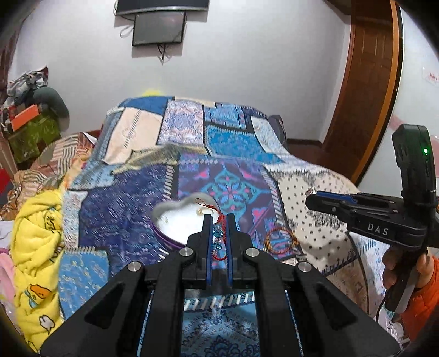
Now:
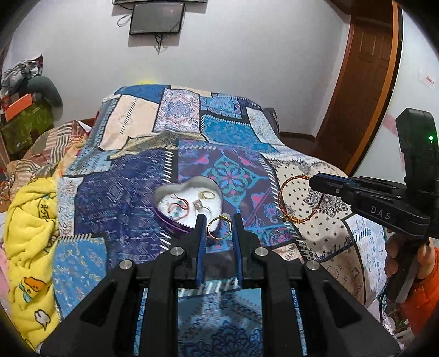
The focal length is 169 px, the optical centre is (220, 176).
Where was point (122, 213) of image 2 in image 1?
[123, 229]
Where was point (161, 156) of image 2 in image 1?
[162, 171]
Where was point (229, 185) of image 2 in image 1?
[229, 201]
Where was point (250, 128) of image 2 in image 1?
[255, 138]
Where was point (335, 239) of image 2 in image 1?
[338, 253]
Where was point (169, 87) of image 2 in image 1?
[173, 98]
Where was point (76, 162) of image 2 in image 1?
[81, 176]
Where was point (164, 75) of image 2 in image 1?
[168, 85]
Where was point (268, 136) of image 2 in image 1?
[273, 146]
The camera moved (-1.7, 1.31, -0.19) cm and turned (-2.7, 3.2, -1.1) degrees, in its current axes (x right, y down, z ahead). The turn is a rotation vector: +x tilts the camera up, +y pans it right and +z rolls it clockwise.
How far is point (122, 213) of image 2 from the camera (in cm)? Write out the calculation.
Match in image 1: (123, 229)
Lens distortion: too large to triangulate
Depth by eye: about 21.3 cm
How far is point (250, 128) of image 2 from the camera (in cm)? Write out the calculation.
Match in image 1: (255, 138)
Lens distortion: small
Corrected for the turn = (255, 138) rotated by (2.7, -3.2, 1.1) degrees = (246, 131)
Parallax in x = 246 - 250 = -4 px, too small to triangulate
Depth by eye: about 69.7 cm
